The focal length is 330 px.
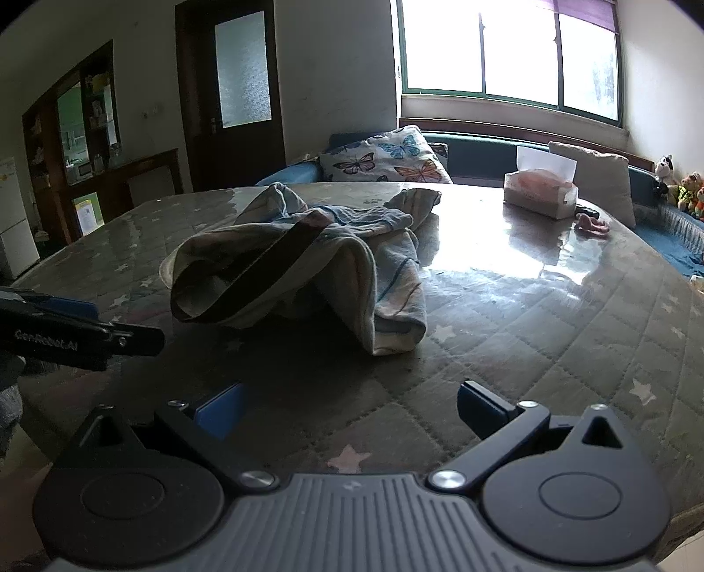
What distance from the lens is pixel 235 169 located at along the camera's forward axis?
2363 millimetres

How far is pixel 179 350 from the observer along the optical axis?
0.241 meters

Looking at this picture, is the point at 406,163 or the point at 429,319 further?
the point at 406,163

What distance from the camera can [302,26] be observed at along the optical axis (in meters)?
1.560

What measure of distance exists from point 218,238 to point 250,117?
8.585ft

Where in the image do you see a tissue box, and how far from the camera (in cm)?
[541, 189], 47.8 cm

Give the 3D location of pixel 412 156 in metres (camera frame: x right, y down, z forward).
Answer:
(0.318, -0.776, 1.588)

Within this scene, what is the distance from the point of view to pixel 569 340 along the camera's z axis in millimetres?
223

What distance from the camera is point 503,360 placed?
0.702 feet

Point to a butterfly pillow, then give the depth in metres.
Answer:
[387,159], 1.590 metres

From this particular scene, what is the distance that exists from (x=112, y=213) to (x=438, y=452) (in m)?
3.515

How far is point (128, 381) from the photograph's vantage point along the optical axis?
0.210 m

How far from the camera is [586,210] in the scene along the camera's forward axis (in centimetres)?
48.1

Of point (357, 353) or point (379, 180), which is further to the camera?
point (379, 180)

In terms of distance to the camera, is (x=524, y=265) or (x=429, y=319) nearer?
(x=429, y=319)

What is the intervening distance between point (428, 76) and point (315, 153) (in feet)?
4.108

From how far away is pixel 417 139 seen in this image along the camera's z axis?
1632 mm

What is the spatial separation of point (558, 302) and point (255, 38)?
2816 mm

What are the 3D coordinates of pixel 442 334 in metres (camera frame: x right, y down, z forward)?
(0.069, 0.023, 0.243)
